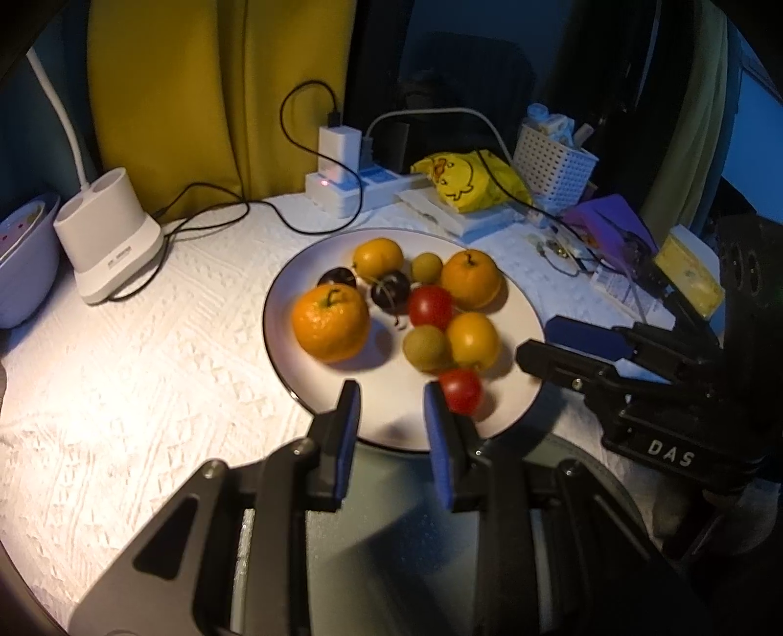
The mandarin lies, in relation to the plate seen at [526, 313], on the left side of it in the image.
direction to move the mandarin to reach the tomato seen at [460, 391], left or right: right
